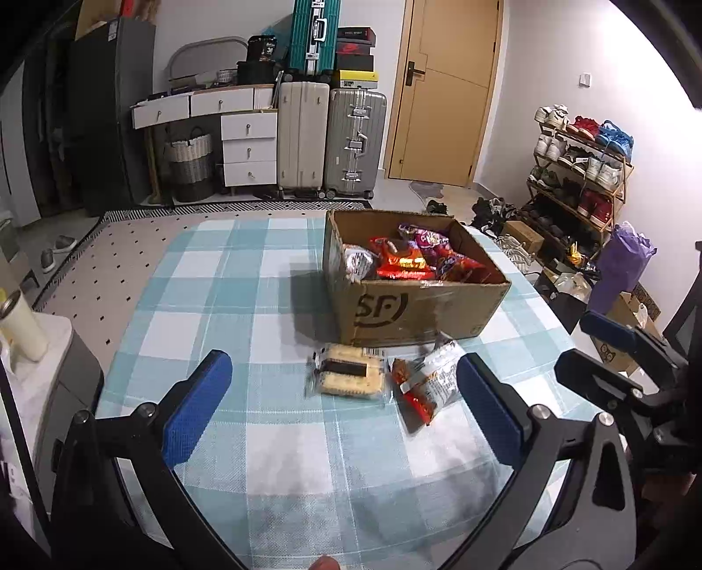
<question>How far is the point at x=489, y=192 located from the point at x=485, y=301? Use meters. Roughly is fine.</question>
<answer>3.28</answer>
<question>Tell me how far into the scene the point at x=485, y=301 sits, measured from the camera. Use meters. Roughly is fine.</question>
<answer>0.33</answer>
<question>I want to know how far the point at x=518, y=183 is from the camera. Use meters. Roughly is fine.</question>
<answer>2.43</answer>
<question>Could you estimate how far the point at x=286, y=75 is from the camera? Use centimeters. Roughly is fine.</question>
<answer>146</answer>
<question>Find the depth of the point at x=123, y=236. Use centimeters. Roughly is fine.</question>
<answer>141</answer>
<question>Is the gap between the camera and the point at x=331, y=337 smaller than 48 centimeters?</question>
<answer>Yes</answer>
